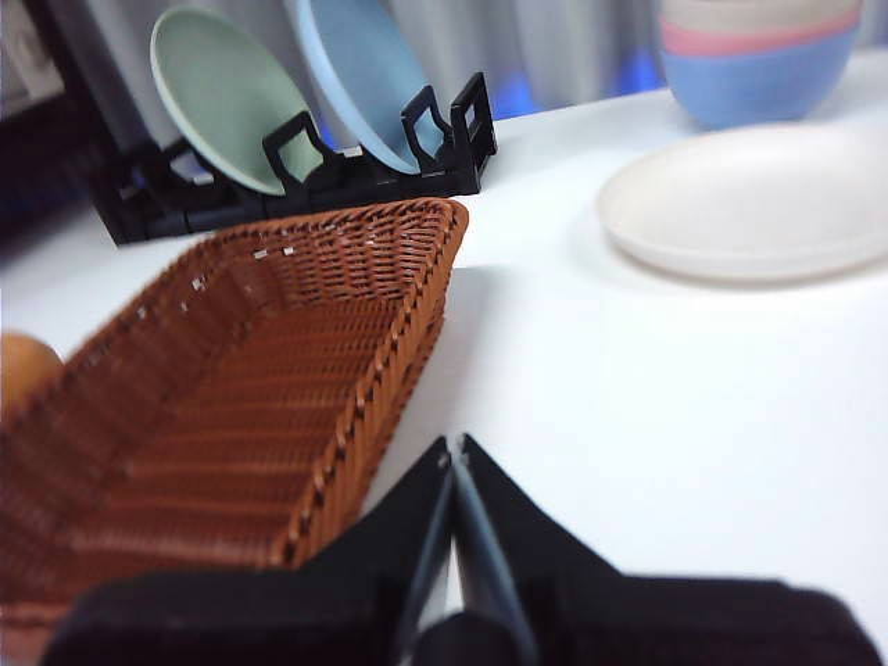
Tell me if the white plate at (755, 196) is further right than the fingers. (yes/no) Yes.
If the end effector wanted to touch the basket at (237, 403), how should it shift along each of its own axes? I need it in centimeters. Left by 12.7 centimetres; down by 10.0 centimetres; forward by 21.3 centimetres.
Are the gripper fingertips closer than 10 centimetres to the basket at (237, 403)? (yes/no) No.
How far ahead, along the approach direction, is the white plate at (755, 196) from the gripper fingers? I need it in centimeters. ~32.4 centimetres.
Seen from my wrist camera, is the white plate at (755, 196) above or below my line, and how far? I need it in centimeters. Up by 0.2 centimetres.
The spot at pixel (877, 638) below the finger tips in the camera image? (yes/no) Yes.
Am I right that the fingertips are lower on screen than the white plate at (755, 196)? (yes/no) Yes.
